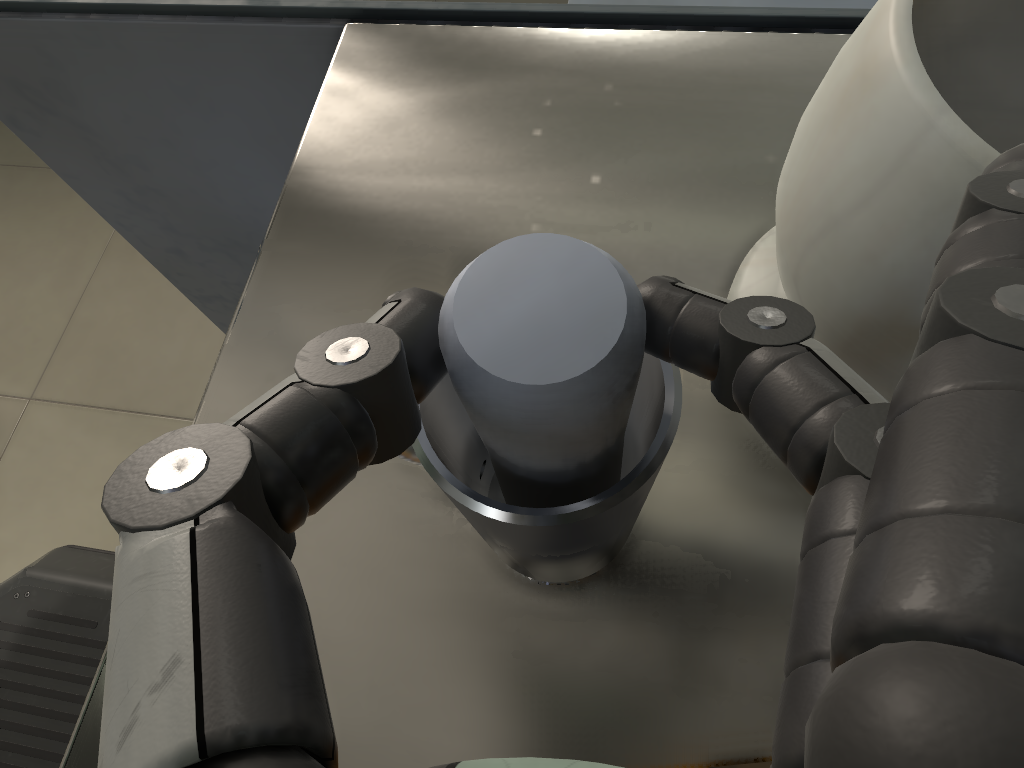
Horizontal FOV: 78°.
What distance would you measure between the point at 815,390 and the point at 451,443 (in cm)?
11.8

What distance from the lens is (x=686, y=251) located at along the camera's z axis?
0.309 m

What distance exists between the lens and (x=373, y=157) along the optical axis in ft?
1.160

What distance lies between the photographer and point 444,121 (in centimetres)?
36.0

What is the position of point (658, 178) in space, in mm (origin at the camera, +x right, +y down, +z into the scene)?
(76, -106, 329)

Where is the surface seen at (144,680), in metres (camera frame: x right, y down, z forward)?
(-0.039, 0.031, 0.067)

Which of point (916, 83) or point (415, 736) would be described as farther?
point (415, 736)

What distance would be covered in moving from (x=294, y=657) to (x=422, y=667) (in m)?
0.187

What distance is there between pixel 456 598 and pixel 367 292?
15.4 centimetres

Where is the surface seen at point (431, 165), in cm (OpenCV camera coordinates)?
(-4.4, -11.9, 34.7)

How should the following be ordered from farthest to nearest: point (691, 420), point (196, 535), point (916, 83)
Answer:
point (691, 420) → point (916, 83) → point (196, 535)

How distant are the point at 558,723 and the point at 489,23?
390 mm

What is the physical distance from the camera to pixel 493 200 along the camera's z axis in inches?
13.11

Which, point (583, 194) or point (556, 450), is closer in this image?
point (556, 450)

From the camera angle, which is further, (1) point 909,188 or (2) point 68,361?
(2) point 68,361

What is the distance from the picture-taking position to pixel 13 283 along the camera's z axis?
4.763 feet

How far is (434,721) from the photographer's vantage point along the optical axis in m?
0.235

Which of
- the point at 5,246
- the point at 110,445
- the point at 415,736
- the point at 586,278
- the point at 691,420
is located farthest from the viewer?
the point at 5,246

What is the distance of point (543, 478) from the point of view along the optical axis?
153 millimetres

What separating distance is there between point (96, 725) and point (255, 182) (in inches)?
18.20

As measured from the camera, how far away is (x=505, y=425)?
121 millimetres

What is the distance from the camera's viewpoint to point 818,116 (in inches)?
7.20

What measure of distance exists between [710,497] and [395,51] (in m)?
0.319
